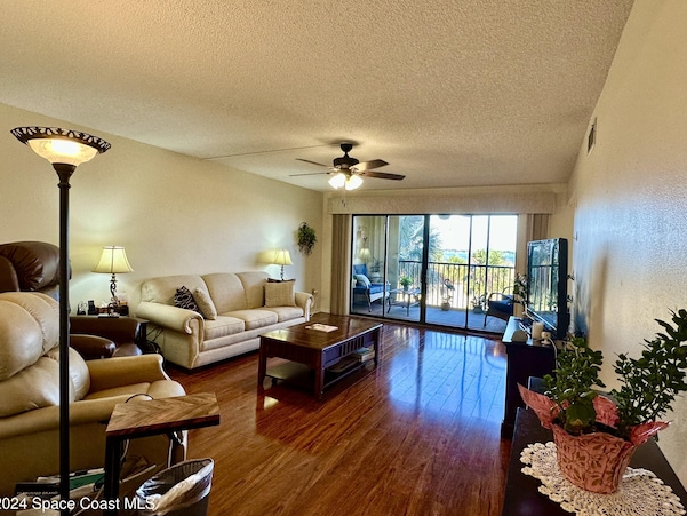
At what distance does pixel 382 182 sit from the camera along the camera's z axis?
562cm

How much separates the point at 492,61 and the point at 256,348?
12.7 ft

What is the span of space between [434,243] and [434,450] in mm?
4218

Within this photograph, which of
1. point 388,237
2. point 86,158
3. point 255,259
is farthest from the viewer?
point 388,237

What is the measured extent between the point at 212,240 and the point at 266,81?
3.08 m

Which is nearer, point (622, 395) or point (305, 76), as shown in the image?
point (622, 395)

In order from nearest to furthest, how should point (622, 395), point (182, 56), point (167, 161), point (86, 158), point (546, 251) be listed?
point (622, 395) → point (86, 158) → point (182, 56) → point (546, 251) → point (167, 161)

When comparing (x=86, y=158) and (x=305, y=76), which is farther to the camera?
(x=305, y=76)

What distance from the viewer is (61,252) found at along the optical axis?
56.7 inches

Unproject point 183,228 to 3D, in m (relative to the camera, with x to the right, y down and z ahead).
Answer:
(-2.05, -0.38, 4.58)

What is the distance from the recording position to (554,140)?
3.29 metres

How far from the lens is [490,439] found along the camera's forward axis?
2.60 m

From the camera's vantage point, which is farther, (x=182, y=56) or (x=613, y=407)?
(x=182, y=56)

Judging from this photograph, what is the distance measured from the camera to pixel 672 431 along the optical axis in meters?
0.99

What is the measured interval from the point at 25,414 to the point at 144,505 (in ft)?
2.35

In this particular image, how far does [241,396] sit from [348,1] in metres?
3.04

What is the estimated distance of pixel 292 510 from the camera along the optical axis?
1.86 meters

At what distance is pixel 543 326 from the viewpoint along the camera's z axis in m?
2.62

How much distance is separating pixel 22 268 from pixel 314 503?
277cm

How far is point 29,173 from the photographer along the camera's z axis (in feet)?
10.5

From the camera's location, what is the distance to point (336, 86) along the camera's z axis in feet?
7.76

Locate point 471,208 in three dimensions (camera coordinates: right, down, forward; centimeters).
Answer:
(205, -79, 567)

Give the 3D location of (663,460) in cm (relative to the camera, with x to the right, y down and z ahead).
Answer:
(90, 57, 100)
